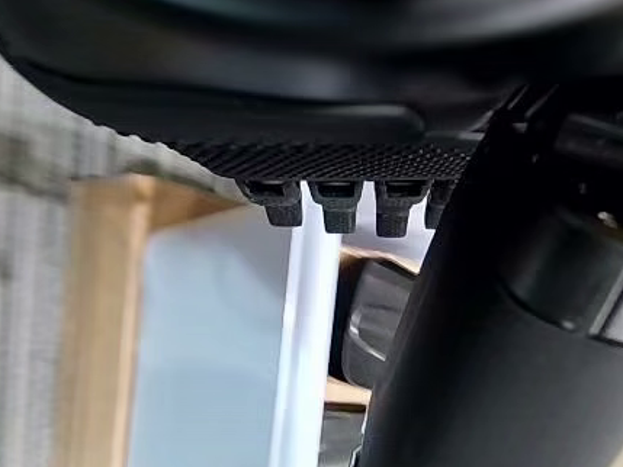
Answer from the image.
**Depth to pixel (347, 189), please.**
6.4 in

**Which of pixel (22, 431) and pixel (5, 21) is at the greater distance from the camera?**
Pixel (22, 431)

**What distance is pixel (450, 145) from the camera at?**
3.4 in

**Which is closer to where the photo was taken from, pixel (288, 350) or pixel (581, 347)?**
Pixel (581, 347)

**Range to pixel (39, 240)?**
25.0 in

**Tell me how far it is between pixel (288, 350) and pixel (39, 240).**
18.4 in

